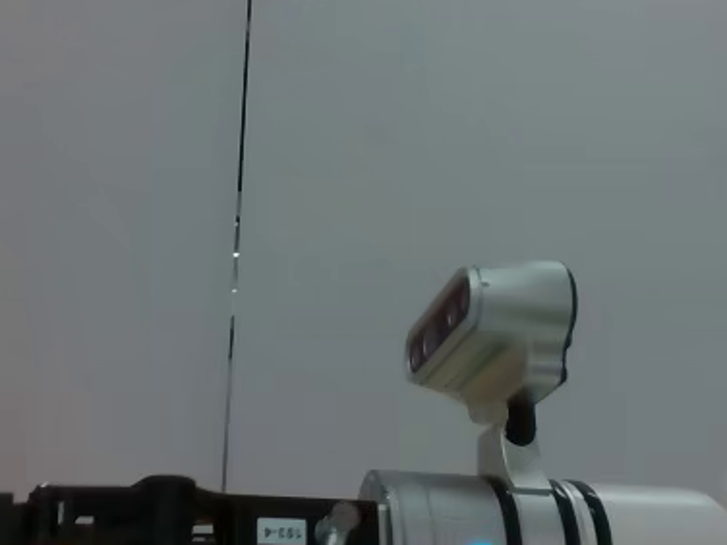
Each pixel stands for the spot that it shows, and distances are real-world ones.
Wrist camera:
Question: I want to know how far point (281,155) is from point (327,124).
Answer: 0.046 metres

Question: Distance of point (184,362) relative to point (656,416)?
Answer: 0.345 metres

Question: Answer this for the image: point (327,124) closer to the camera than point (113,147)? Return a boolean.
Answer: false

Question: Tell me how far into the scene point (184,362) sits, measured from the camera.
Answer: 0.895 metres

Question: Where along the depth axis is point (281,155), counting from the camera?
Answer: 0.963 metres

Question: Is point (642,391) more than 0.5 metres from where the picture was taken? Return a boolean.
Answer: true

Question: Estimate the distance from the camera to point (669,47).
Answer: 0.890 metres

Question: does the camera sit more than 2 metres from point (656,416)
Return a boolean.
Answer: false

